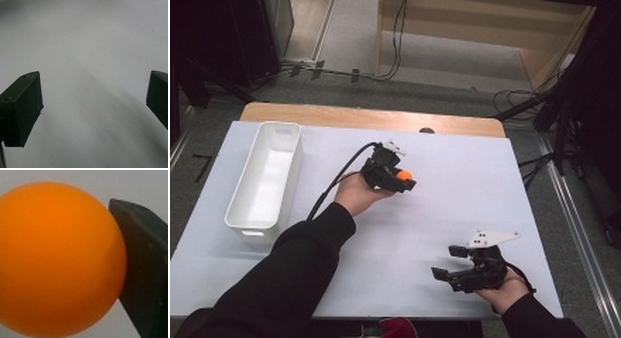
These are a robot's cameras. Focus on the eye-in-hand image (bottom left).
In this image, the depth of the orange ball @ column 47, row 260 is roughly 3 inches.
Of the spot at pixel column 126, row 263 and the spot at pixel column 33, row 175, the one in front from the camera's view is the spot at pixel column 126, row 263.
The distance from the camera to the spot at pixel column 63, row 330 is 3 inches.
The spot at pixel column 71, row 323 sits 3 inches from the camera.
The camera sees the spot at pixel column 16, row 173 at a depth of 7 inches.
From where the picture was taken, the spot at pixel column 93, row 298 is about 3 inches away.
